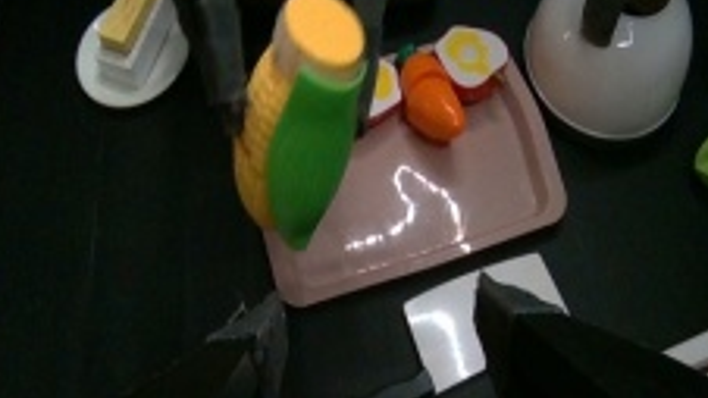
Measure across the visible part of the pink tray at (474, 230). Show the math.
Actual size: about 21.0 cm
Opposite edges: (271, 269), (546, 131)
Size in the image = sqrt((546 - 271)^2 + (269 - 131)^2) = 308 px
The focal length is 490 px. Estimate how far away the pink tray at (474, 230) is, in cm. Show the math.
Depth = focal length * actual size / size in the image = 490 * 21.0 / 308 = 33.4 cm
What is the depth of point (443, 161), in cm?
36.0
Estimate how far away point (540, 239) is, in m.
0.34
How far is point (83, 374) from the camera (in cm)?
31.3
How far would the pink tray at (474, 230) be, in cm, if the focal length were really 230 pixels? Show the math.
Depth = focal length * actual size / size in the image = 230 * 21.0 / 308 = 15.7 cm
